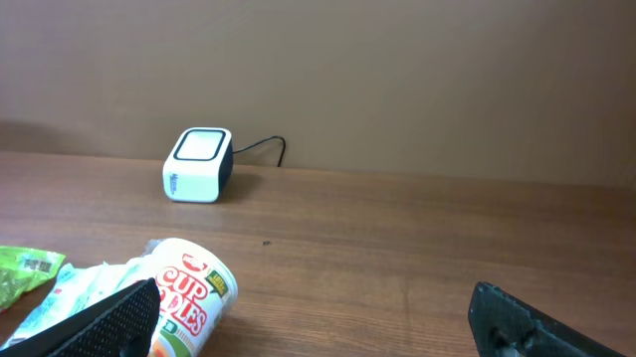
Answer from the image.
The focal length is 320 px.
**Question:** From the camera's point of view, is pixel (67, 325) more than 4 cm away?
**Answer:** yes

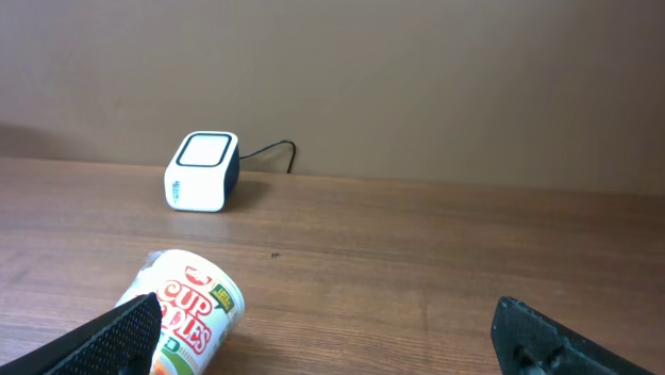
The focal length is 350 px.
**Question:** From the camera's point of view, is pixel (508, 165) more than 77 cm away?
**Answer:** no

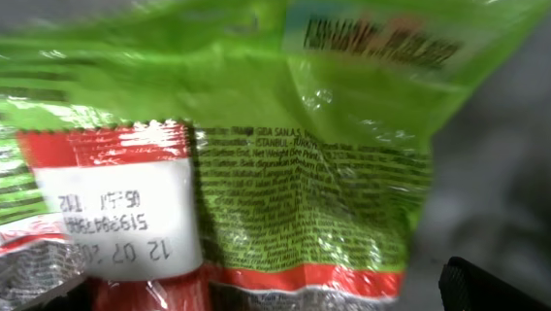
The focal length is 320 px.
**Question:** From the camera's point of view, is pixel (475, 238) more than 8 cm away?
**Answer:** yes

